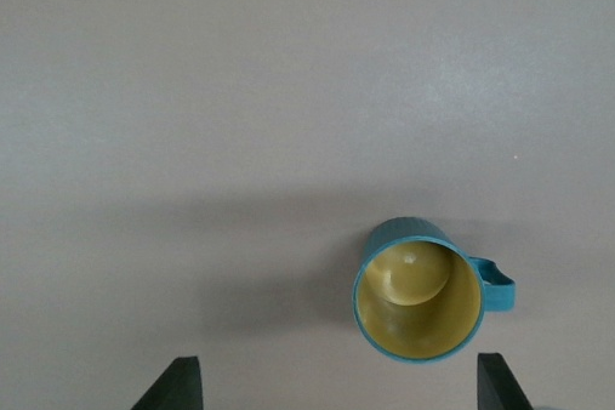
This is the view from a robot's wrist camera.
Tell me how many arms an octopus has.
An octopus has eight arms.
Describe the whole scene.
A single cup with a handle sits on a plain, light grey surface, casting soft shadows to its left. Two dark gripper fingers are visible at the bottom edge of the photo.
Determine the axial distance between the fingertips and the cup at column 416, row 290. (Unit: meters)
About 0.211 metres, forward only.
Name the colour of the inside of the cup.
Yellow
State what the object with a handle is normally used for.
Holding drinks
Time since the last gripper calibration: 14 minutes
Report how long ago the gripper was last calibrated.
14 minutes
